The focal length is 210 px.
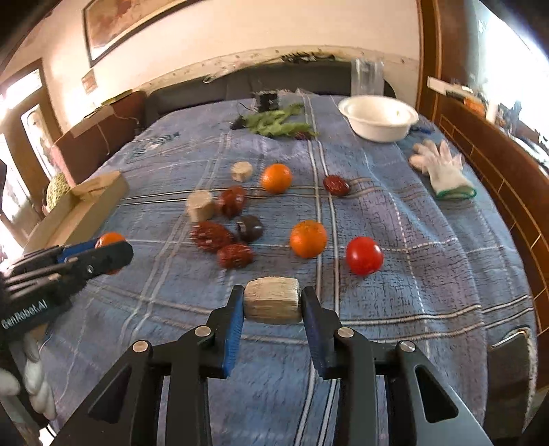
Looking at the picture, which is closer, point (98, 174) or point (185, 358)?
point (185, 358)

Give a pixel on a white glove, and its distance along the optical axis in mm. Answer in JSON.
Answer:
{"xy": [443, 169], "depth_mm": 210}

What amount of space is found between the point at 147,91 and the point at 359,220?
2.159 meters

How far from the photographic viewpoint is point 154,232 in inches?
8.72

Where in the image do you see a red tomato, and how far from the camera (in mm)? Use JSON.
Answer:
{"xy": [364, 256], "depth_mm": 146}

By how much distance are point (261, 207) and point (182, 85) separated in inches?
62.40

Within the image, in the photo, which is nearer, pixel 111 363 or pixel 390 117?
pixel 111 363

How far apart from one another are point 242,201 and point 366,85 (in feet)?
1.364

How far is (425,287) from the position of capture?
0.139 meters

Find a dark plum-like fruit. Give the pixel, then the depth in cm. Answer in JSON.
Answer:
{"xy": [250, 227], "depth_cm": 18.7}

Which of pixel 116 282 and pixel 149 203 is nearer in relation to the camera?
pixel 116 282

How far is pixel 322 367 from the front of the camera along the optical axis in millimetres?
64

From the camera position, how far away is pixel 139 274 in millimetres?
182

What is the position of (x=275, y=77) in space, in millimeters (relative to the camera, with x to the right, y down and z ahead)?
(27, -979, 1025)

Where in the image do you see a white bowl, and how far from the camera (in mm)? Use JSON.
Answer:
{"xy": [377, 118], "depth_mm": 335}

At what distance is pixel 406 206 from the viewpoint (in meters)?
0.194

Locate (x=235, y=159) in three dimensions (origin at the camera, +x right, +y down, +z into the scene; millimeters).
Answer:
(-54, -117, 301)

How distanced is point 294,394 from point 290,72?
55.86 inches

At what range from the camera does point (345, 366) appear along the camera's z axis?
0.203ft

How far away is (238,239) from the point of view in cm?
19.7

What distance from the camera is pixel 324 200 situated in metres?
0.224
